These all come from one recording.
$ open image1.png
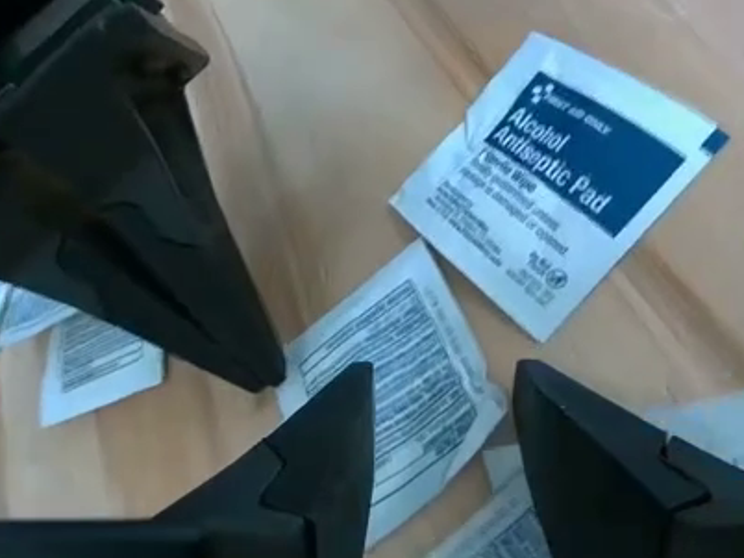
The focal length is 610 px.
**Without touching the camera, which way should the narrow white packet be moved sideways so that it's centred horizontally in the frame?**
left

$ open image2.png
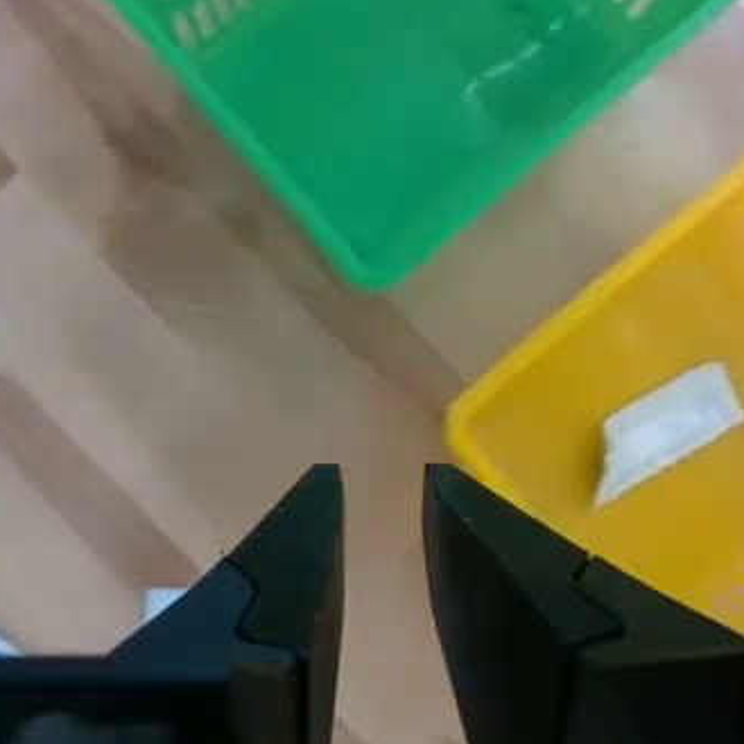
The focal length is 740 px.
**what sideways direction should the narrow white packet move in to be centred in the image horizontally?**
left

